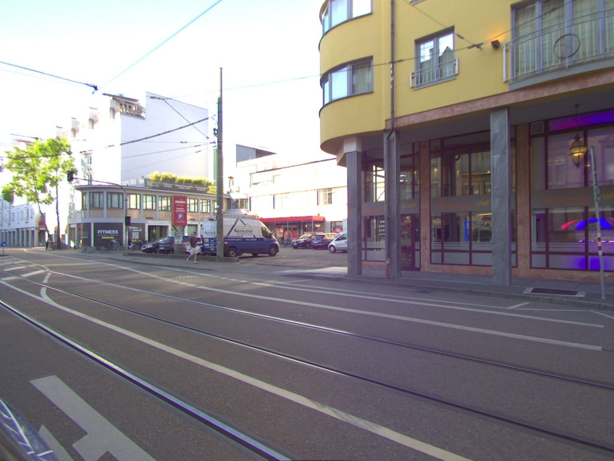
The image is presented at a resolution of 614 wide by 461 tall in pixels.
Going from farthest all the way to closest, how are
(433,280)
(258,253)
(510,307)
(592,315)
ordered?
(258,253) → (433,280) → (510,307) → (592,315)

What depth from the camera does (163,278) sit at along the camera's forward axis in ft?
60.0

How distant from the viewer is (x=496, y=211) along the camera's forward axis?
1322 centimetres

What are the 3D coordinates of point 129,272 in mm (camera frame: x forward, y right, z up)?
(22931, -10487, -2402)

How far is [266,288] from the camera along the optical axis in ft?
45.6

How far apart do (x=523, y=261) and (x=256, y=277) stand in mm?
11229

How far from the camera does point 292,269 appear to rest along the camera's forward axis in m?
21.1

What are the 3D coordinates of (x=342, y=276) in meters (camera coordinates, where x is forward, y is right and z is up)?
(16.87, 1.55, -1.95)

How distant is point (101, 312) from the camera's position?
902 centimetres

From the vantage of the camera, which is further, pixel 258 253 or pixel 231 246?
pixel 258 253

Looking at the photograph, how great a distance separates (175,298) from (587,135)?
43.4 ft

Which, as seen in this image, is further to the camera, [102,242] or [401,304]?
[102,242]

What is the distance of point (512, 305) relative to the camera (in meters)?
9.67

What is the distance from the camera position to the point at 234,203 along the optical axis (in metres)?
49.6

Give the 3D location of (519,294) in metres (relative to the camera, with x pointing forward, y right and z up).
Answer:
(10.57, 5.95, -1.73)

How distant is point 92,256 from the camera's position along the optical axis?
39359 mm

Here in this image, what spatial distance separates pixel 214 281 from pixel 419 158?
1046 centimetres

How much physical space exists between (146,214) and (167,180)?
4.74 metres

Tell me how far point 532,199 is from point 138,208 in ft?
128

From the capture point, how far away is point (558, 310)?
882cm

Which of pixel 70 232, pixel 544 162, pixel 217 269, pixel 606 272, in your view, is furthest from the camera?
pixel 70 232

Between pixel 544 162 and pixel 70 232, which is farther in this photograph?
pixel 70 232

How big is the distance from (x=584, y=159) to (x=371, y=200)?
8.99 metres
